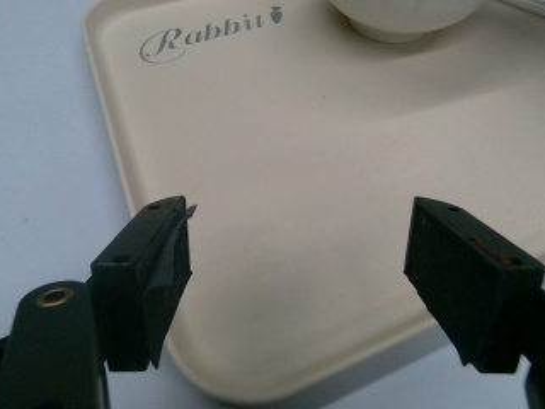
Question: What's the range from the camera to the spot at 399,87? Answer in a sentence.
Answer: The spot at 399,87 sits 22.1 centimeters from the camera.

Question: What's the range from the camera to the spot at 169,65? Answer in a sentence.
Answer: The spot at 169,65 sits 22.7 centimeters from the camera.

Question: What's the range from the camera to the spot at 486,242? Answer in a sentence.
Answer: The spot at 486,242 sits 7.6 centimeters from the camera.

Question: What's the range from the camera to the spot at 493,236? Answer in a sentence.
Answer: The spot at 493,236 sits 7.9 centimeters from the camera.

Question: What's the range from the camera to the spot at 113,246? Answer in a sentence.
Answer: The spot at 113,246 sits 7.4 centimeters from the camera.

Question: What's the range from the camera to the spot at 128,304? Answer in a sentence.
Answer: The spot at 128,304 sits 6.8 centimeters from the camera.

